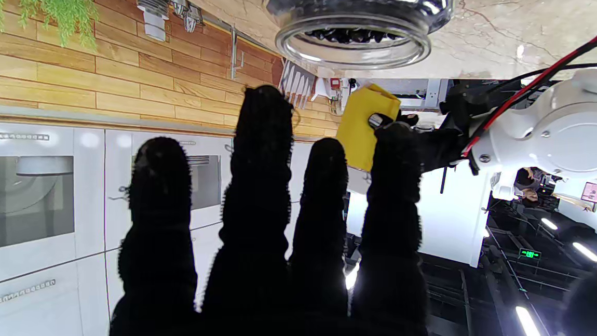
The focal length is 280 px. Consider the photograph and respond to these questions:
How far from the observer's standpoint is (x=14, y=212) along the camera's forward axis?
37.0cm

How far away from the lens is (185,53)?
0.597 metres

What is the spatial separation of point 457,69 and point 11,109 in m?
0.865

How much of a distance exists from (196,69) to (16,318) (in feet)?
1.733

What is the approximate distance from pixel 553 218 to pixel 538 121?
6682mm

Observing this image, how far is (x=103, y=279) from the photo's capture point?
0.476 m

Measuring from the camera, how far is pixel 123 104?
0.492m

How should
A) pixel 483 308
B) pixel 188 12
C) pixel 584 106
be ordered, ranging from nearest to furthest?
pixel 584 106 → pixel 188 12 → pixel 483 308

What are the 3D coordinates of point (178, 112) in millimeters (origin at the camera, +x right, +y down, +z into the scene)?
(-253, -116, 591)

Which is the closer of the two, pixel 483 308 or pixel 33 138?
pixel 33 138

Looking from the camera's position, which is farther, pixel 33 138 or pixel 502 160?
pixel 33 138

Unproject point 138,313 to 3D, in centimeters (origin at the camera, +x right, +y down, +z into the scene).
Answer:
(-4.6, 4.2, 7.8)

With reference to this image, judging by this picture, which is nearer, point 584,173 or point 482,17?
point 584,173

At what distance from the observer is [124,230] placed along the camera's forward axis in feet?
1.650

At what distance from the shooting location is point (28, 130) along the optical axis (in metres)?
0.380

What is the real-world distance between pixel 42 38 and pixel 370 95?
0.468m

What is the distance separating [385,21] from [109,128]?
0.493 meters

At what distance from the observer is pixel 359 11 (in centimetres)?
14.2

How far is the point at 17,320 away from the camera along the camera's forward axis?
0.376 metres

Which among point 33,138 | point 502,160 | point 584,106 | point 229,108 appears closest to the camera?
point 584,106

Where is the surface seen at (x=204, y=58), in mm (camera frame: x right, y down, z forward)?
(-215, -248, 641)

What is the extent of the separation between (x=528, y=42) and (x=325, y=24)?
0.530m

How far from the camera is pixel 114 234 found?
49.0 cm
